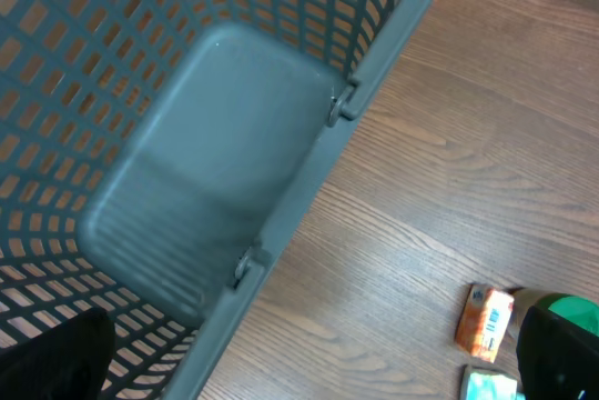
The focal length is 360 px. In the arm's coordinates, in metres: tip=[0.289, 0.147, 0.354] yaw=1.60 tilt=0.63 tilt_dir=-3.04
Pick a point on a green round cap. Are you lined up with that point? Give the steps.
Green round cap: pixel (574, 307)
Going straight down, the gripper lands at: (317, 277)
Offset right in the image ≈ 0.252 m
Offset up in the image ≈ -0.022 m
Image right, in the arm's axes = (cos(yaw), sin(yaw)) = (cos(1.60), sin(1.60)) = (-0.029, 1.000)
Image up, in the arm's axes = (-sin(yaw), cos(yaw)) = (-1.000, -0.029)
Move = offset right × image right + offset up × image up = 0.252 × (-0.029, 1.000) + (-0.022) × (-1.000, -0.029) = (0.015, 0.253) m
Target = tip + move = (0.289, 0.147) + (0.015, 0.253) = (0.304, 0.400) m
Length of the move = √(0.015² + 0.253²) = 0.253 m
Lined up (within 0.02 m)? 0.253 ≥ 0.02, so no
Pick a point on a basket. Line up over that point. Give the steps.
Basket: pixel (154, 117)
Going straight down, the gripper lands at: (317, 277)
Offset right in the image ≈ -0.211 m
Offset up in the image ≈ 0.201 m
Image right, in the arm's axes = (cos(yaw), sin(yaw)) = (cos(1.60), sin(1.60)) = (-0.029, 1.000)
Image up, in the arm's axes = (-sin(yaw), cos(yaw)) = (-1.000, -0.029)
Move = offset right × image right + offset up × image up = -0.211 × (-0.029, 1.000) + 0.201 × (-1.000, -0.029) = (-0.195, -0.217) m
Target = tip + move = (0.289, 0.147) + (-0.195, -0.217) = (0.094, -0.070) m
Length of the move = √((-0.195)² + (-0.217)²) = 0.292 m
Lined up already (within 0.02 m)? 0.292 ≥ 0.02, so no
